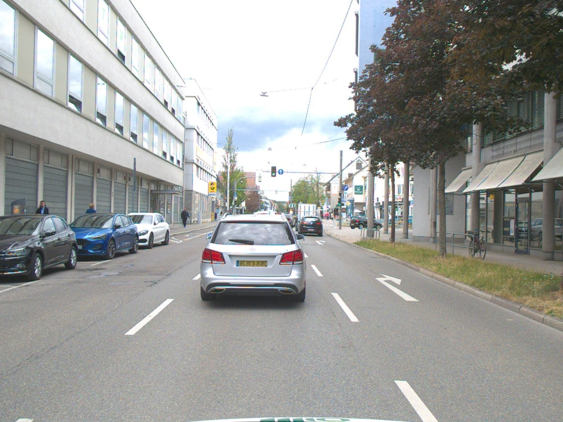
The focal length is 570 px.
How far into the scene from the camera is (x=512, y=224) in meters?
25.3

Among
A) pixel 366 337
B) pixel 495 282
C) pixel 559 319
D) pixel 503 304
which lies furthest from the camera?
pixel 495 282

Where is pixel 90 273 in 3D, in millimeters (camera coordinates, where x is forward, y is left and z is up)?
(14227, 4782, -1502)

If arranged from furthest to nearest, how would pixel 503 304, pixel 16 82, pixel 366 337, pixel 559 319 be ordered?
1. pixel 16 82
2. pixel 503 304
3. pixel 559 319
4. pixel 366 337

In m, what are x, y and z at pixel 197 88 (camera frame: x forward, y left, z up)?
(62.92, 9.34, 12.95)

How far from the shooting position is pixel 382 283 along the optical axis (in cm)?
1322

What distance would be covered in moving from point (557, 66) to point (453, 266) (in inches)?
226

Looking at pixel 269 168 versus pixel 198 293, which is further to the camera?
pixel 269 168

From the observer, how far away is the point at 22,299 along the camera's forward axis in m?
10.0

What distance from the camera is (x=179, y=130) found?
5188cm

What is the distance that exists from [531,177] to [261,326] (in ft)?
61.6

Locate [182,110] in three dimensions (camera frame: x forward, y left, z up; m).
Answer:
(61.36, 10.70, 10.37)

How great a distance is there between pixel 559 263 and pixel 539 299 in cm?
987

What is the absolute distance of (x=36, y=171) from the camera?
23.0 m

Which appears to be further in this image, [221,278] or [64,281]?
[64,281]

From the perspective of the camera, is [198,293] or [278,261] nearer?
[278,261]

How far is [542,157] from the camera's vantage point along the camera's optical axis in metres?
21.6

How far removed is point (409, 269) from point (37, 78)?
48.8 feet

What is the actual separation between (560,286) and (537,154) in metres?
12.5

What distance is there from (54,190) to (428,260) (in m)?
16.2

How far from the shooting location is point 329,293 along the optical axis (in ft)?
36.5

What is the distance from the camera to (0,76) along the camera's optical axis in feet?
58.4

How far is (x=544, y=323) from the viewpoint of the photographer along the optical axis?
8878 mm
